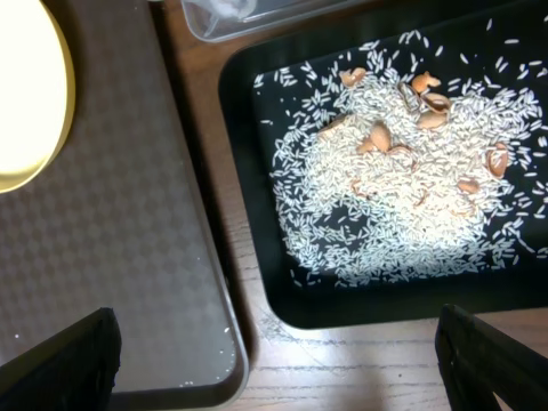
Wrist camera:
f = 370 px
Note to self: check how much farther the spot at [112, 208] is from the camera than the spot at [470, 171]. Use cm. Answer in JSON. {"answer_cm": 7.0}
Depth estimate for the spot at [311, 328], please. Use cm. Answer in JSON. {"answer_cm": 25.1}
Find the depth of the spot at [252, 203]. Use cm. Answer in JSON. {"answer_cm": 26.4}
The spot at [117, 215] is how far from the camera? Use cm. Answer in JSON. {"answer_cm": 31.2}
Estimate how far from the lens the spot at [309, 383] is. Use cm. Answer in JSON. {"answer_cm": 30.2}
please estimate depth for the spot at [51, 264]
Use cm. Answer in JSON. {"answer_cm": 33.8}
